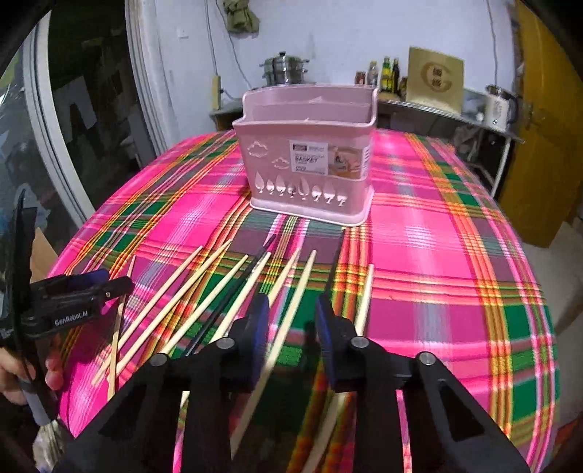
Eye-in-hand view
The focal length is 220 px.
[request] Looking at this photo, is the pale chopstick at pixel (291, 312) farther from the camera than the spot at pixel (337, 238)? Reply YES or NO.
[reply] NO
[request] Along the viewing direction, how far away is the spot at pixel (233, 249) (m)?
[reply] Approx. 0.228 m
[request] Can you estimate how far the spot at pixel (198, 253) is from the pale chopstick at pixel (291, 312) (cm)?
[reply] Approx. 12.6 cm
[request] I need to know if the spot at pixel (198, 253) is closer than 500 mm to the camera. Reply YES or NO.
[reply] YES
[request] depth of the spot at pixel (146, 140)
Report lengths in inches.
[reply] Approx. 55.0 in
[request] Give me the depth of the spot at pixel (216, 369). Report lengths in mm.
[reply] Approx. 65 mm
